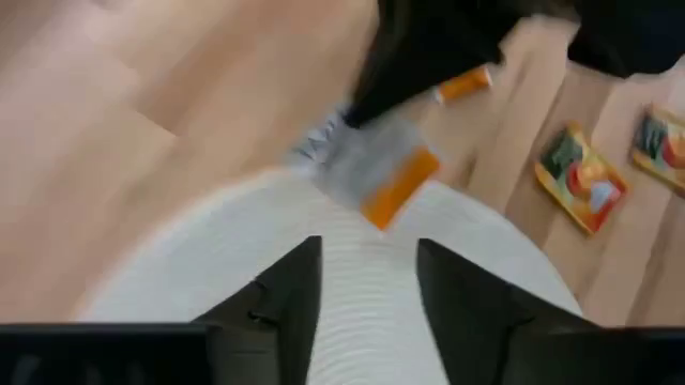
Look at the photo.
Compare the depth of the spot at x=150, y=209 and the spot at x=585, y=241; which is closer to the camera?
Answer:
the spot at x=150, y=209
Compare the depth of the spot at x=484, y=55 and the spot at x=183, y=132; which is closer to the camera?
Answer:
the spot at x=484, y=55
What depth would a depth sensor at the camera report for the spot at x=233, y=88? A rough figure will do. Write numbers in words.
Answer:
two hundred thirty-nine millimetres
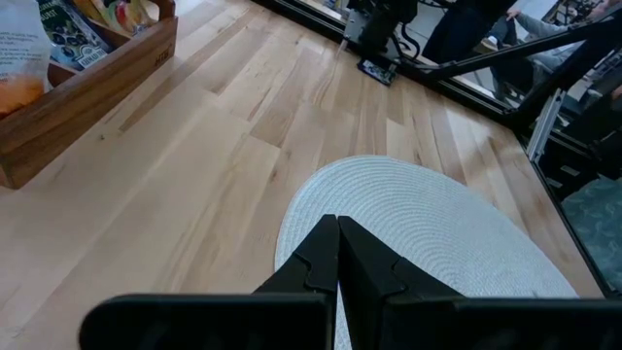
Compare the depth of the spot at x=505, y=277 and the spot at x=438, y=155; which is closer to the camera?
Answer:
the spot at x=505, y=277
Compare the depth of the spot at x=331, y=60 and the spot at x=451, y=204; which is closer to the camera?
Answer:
the spot at x=451, y=204
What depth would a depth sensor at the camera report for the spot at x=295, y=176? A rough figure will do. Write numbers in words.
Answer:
three hundred twenty-six millimetres
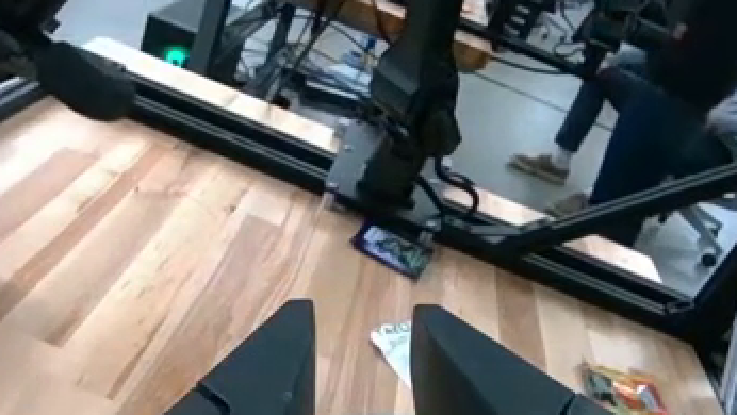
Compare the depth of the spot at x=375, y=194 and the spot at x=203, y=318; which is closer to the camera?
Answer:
the spot at x=203, y=318
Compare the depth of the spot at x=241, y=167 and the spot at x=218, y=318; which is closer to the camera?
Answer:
the spot at x=218, y=318
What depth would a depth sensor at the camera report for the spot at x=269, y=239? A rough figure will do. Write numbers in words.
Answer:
six hundred fifteen millimetres
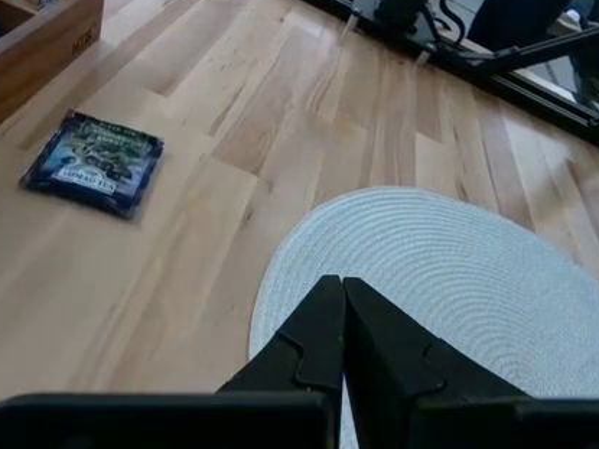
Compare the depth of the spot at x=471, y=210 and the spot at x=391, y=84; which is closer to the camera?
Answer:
the spot at x=471, y=210
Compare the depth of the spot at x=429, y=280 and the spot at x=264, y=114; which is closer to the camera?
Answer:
the spot at x=429, y=280
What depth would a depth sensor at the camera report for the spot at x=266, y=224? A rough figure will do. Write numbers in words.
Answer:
three hundred sixteen millimetres
